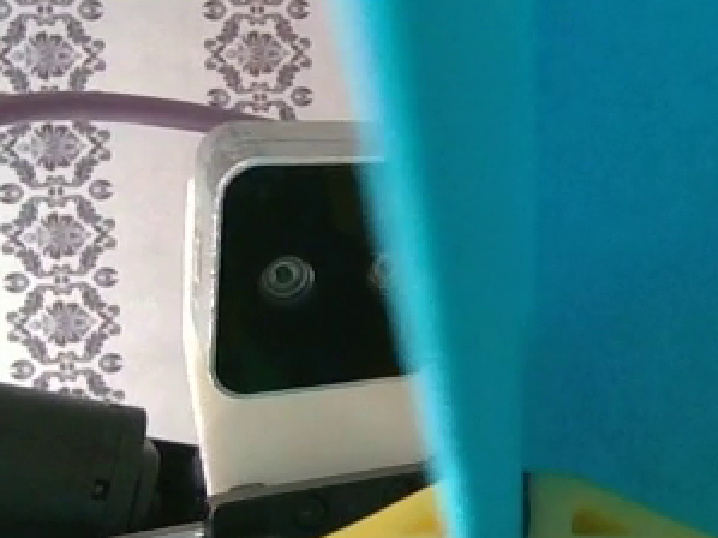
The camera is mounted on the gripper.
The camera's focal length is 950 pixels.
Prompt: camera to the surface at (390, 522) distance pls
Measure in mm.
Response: 83

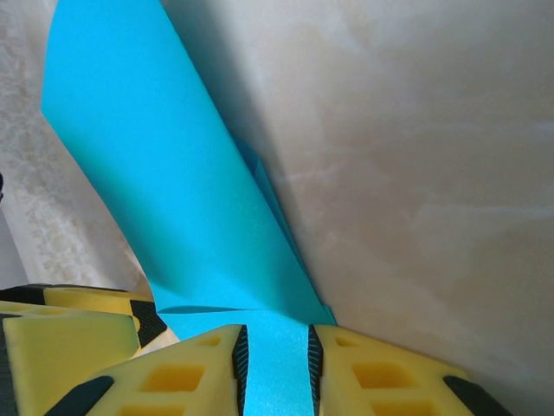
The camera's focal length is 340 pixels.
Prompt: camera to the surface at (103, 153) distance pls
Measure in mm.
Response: 131

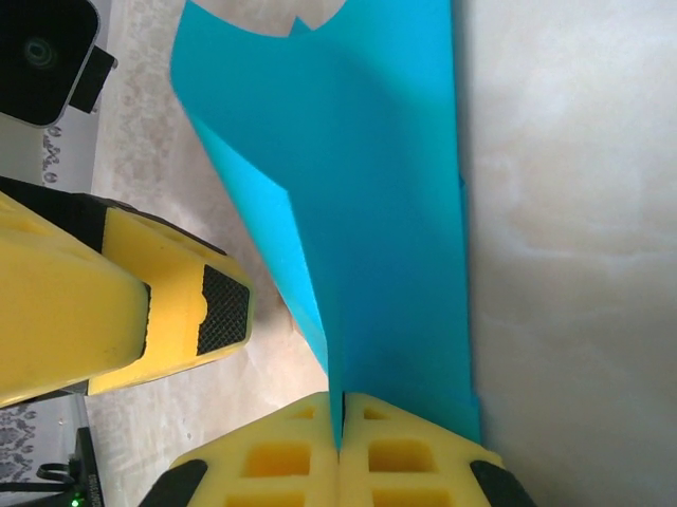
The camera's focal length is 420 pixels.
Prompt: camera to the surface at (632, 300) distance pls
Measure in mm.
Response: 60

